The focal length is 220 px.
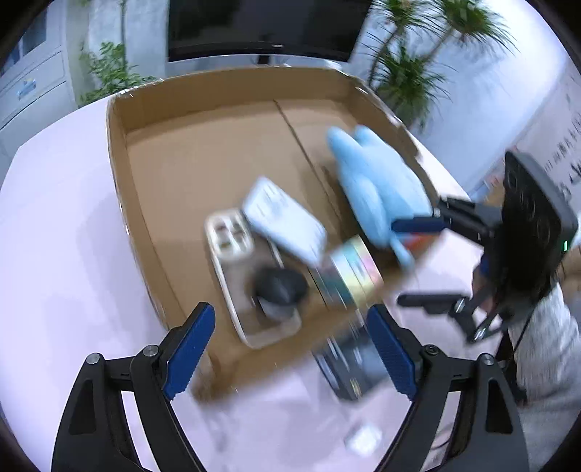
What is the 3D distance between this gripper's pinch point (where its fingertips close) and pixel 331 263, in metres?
0.115

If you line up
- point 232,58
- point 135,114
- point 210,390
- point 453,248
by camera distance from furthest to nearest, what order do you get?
point 232,58 > point 453,248 > point 135,114 > point 210,390

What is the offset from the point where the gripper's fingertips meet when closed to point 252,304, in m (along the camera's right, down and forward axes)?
(-0.040, 0.037, 0.109)

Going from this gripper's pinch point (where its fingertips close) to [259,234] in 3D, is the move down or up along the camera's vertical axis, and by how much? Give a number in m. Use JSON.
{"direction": "up", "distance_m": 0.041}

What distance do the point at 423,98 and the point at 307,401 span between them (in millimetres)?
1569

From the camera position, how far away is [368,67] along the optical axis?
1189mm

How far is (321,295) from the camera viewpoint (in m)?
0.273

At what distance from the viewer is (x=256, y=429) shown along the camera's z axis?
0.183 m

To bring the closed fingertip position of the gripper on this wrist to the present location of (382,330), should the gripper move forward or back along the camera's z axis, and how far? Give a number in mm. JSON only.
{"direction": "back", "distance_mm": 40}

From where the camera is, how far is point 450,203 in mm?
188

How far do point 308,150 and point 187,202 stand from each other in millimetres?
200

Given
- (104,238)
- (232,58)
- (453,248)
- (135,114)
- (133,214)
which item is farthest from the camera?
(232,58)

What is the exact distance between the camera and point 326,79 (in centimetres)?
32.2

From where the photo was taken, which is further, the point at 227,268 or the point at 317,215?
the point at 317,215

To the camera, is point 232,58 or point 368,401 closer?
point 368,401

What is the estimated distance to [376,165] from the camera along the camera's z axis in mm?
265

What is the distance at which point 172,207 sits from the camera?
23.3 cm

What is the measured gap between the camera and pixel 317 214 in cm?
30.7

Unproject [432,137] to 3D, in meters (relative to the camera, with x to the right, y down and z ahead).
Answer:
(1.141, -0.814, 1.369)

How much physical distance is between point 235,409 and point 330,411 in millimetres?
114

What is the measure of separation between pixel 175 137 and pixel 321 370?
35.9 cm

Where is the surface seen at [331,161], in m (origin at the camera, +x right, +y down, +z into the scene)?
(0.069, -0.127, 0.342)

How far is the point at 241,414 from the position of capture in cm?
18.9

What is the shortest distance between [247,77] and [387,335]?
0.340 m

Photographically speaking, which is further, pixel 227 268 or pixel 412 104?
pixel 412 104

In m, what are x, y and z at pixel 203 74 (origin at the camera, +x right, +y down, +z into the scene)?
(-0.111, -0.213, 0.212)

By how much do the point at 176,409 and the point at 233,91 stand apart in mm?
425
